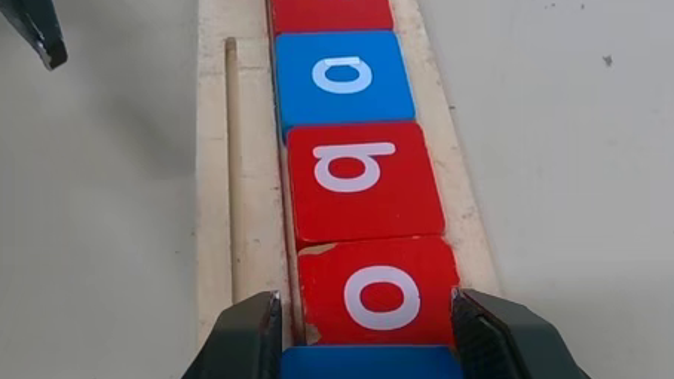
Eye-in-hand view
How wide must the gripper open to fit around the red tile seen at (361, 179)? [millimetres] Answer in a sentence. To grasp the red tile seen at (361, 179), the gripper must open about 31 millimetres.
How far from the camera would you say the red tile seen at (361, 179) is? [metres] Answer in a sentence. Seen from the camera, the red tile seen at (361, 179) lies at a depth of 0.128 metres.
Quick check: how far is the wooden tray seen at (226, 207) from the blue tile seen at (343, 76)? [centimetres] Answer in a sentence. Going straight from the wooden tray seen at (226, 207) to the blue tile seen at (343, 76) covers 4.5 centimetres.
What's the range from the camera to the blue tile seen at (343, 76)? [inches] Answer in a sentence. Relative to the camera, the blue tile seen at (343, 76) sits at a depth of 5.7 inches.
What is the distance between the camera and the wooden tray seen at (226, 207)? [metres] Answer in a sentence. Relative to the camera, the wooden tray seen at (226, 207) sits at a depth of 0.132 metres.
